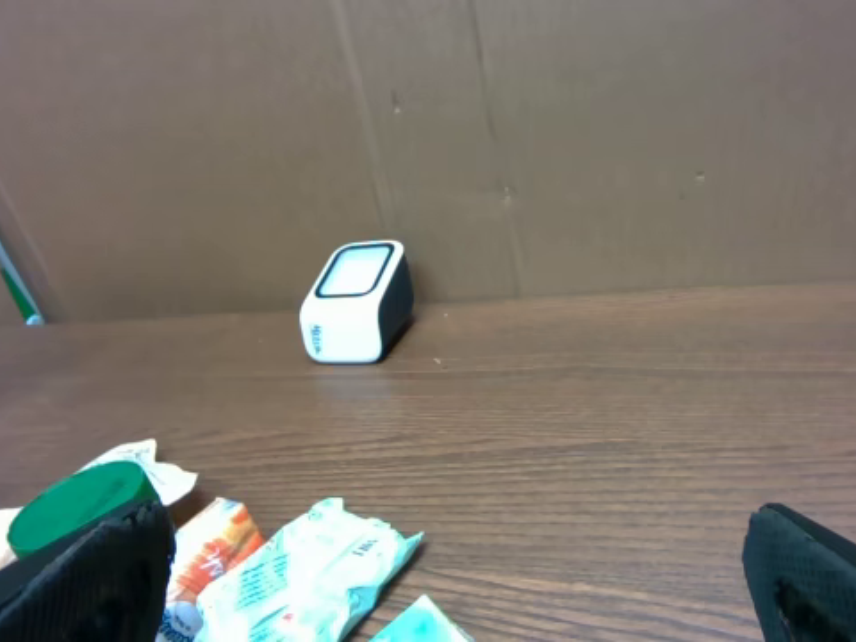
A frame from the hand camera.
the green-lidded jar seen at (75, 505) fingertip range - 30.1 cm
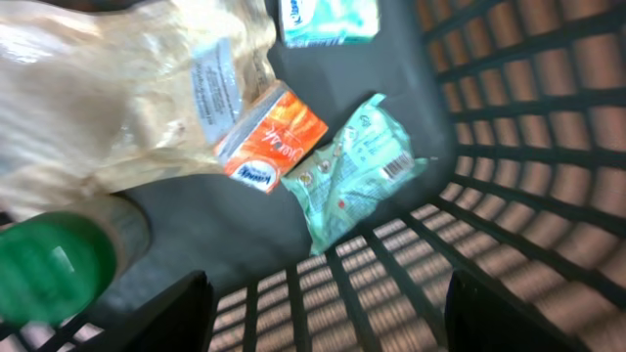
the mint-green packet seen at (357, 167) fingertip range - 17.6 cm
